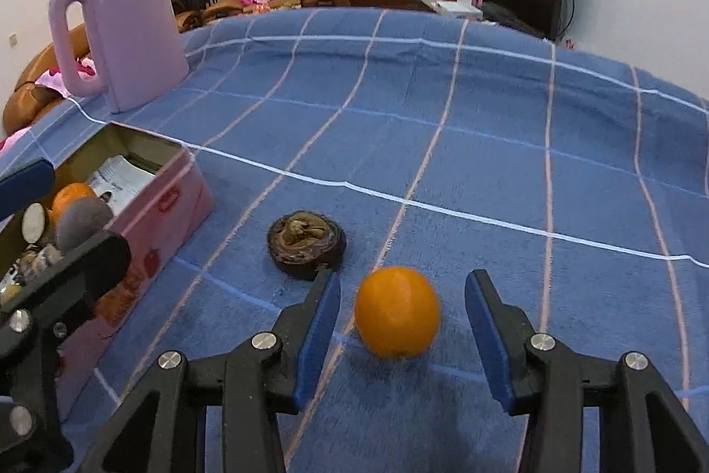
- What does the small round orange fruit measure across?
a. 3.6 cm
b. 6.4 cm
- a.
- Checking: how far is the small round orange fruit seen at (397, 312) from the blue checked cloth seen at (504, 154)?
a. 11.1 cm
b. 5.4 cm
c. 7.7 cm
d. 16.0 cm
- d.
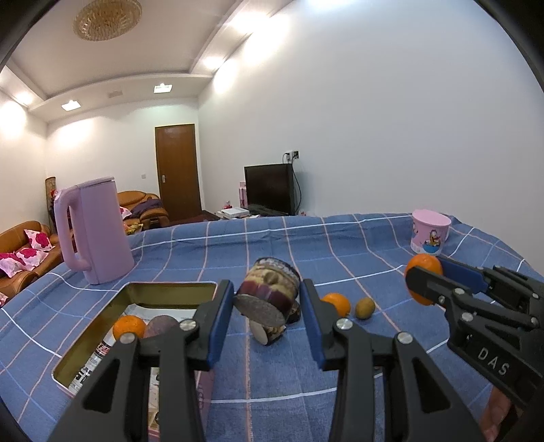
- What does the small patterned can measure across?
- 3.0 cm
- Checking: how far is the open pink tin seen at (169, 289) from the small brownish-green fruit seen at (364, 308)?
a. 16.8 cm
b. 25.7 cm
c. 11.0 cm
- b.
